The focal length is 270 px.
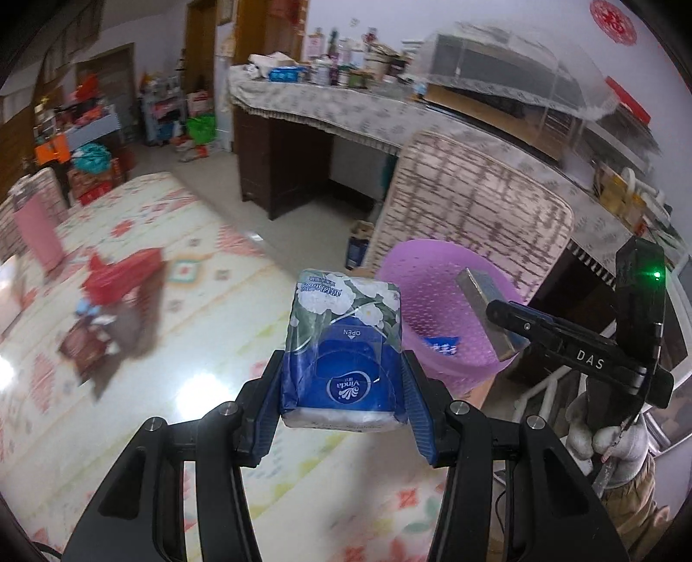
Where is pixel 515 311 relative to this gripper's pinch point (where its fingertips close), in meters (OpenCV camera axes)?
(0.129, -0.017, 0.039)

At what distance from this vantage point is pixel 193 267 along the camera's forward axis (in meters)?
0.307

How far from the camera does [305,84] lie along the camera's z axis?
0.900 metres

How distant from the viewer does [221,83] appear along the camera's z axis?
1947 mm

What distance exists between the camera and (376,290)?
126 millimetres

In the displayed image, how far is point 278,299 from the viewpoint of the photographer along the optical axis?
0.954 feet

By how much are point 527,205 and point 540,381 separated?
92.9 centimetres

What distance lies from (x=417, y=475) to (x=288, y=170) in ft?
5.341

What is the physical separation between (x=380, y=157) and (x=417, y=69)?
806mm

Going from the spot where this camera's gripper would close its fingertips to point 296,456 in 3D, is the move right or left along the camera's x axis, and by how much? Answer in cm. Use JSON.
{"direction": "left", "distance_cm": 4.0}

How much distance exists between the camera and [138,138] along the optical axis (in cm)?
272.6

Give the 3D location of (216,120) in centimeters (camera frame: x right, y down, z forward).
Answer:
(-144.1, -188.5, 231.2)

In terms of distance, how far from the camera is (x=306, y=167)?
159.5cm

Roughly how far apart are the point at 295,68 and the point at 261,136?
446 mm

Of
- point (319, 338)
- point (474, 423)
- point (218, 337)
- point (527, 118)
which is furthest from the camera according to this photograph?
point (527, 118)

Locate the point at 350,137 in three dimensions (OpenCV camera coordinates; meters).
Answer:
(0.022, -0.596, 0.933)

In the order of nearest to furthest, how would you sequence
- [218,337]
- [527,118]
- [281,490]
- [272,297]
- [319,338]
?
[319,338] → [281,490] → [218,337] → [272,297] → [527,118]

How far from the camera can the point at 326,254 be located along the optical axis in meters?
1.488

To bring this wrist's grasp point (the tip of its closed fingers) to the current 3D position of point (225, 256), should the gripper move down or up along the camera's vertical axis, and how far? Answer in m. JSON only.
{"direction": "up", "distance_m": 0.077}

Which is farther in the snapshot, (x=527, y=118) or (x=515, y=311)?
(x=527, y=118)

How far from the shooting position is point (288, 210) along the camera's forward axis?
1720mm

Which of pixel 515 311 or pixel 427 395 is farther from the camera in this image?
pixel 515 311

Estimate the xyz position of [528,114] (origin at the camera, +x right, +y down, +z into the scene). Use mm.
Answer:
(558, -525, 530)

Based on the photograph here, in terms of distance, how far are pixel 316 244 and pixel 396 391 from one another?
1481 mm

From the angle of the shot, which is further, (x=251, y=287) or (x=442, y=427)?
(x=251, y=287)

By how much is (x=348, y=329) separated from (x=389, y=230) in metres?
0.560

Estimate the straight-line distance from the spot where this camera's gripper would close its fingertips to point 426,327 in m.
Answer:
0.376
